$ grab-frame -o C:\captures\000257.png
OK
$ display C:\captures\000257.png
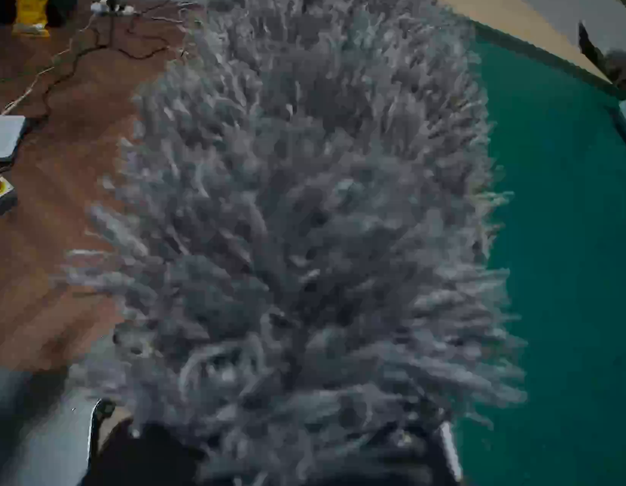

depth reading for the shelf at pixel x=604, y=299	16.2 cm
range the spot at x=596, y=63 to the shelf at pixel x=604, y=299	140.8 cm
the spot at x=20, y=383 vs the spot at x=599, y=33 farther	the spot at x=599, y=33
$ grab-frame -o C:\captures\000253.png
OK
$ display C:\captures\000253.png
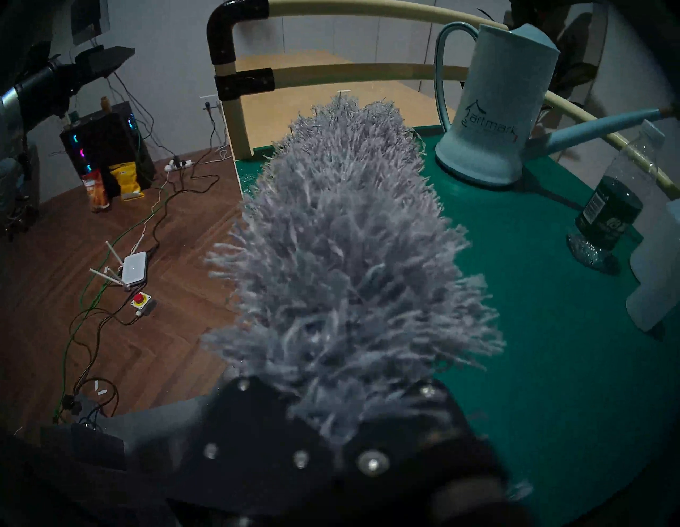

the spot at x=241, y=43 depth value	163.3 cm
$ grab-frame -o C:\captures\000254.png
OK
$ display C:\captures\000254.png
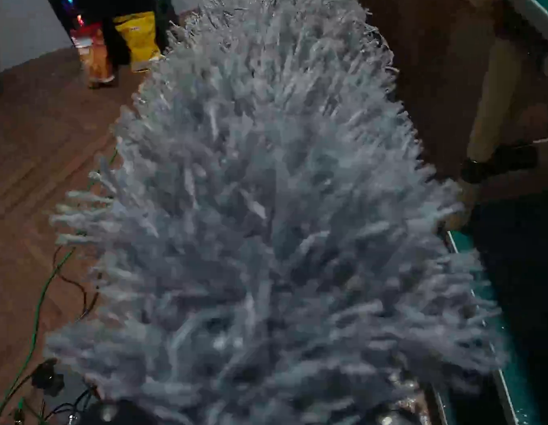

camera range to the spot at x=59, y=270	117.9 cm
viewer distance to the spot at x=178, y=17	203.5 cm
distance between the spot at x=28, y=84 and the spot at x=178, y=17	91.3 cm
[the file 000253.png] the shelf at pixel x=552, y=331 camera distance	21.6 cm
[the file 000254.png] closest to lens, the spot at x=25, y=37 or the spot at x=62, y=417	the spot at x=62, y=417
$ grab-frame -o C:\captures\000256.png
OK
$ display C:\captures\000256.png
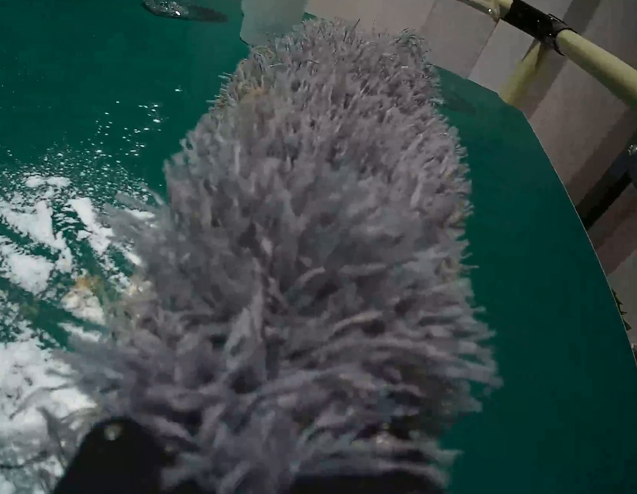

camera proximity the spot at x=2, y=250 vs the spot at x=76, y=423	the spot at x=76, y=423
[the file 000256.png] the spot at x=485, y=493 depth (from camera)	11.7 cm
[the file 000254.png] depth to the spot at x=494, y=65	33.5 cm
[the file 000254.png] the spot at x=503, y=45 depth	31.1 cm
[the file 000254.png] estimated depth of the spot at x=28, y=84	202.5 cm
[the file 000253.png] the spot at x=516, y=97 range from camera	27.5 cm
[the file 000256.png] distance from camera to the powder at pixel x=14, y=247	11.1 cm
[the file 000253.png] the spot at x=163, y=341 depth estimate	98.6 cm
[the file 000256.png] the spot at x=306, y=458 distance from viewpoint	6.5 cm
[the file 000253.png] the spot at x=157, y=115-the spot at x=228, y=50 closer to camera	the spot at x=228, y=50
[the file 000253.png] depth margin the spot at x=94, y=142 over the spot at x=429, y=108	70.2 cm
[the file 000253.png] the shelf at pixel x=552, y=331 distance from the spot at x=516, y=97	27.8 cm
